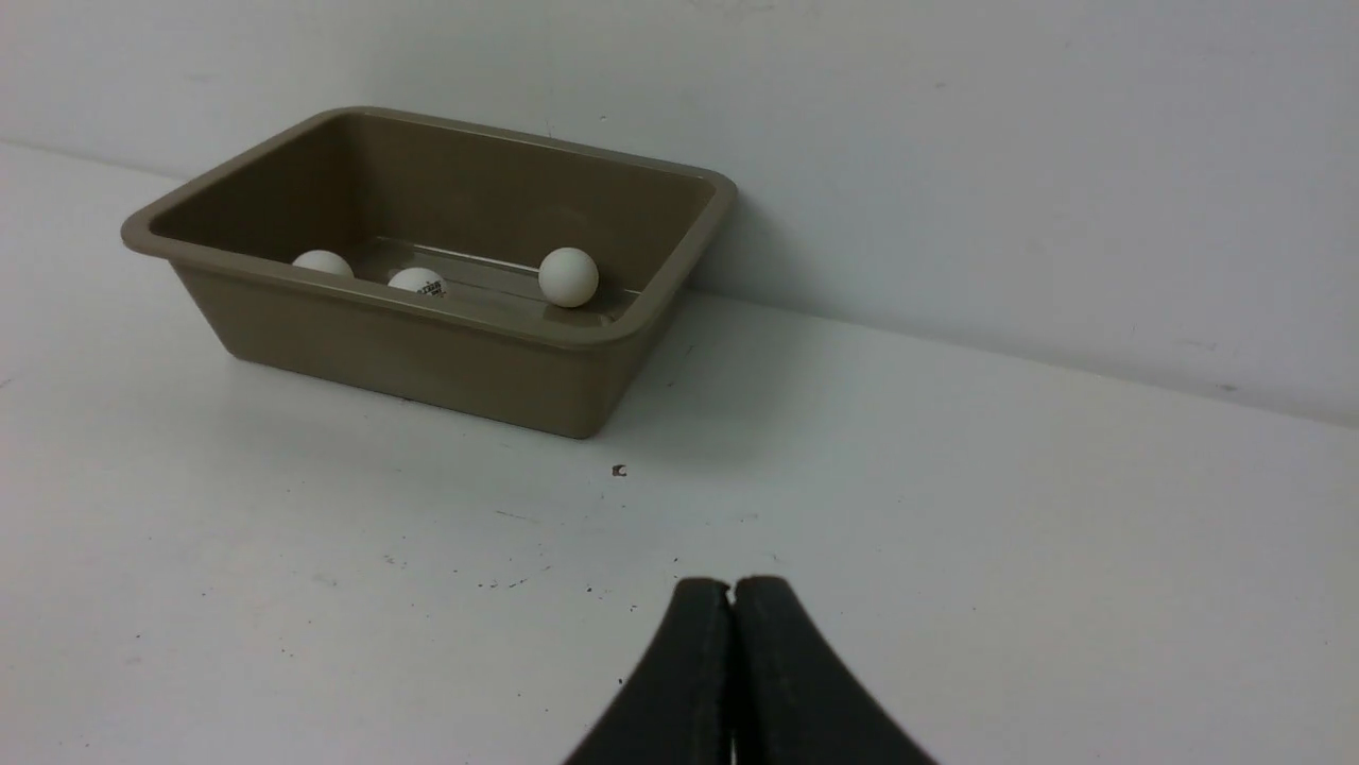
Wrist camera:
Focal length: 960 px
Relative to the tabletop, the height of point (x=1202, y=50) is 20.6 centimeters.
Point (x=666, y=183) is 8.5 centimeters above the tabletop.
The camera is 34.8 centimeters above the tabletop.
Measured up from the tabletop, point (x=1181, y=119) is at 16.8 centimeters.
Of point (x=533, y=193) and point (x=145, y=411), point (x=145, y=411) is lower.
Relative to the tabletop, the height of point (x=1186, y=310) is 5.2 centimeters.
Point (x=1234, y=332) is 4.4 centimeters above the tabletop.
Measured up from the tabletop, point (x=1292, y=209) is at 12.7 centimeters.
